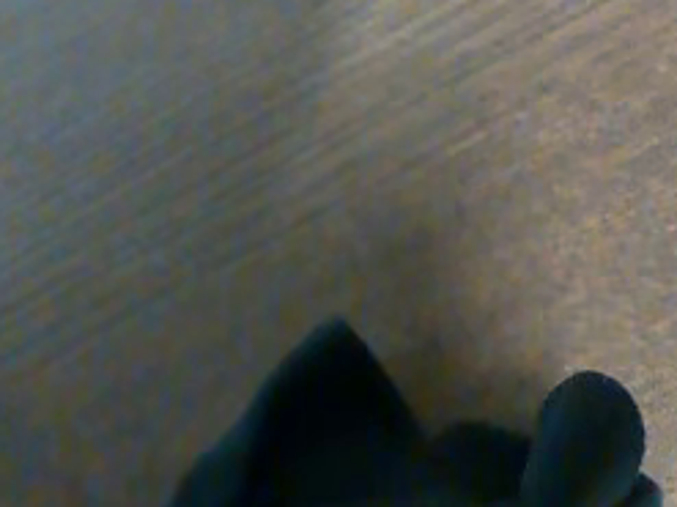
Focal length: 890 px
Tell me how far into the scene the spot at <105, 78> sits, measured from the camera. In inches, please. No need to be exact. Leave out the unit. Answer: 10
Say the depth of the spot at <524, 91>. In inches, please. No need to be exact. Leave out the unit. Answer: 8
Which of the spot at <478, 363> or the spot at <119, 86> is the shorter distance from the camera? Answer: spot at <478, 363>
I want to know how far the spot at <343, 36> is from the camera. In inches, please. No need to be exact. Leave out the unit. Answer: 8
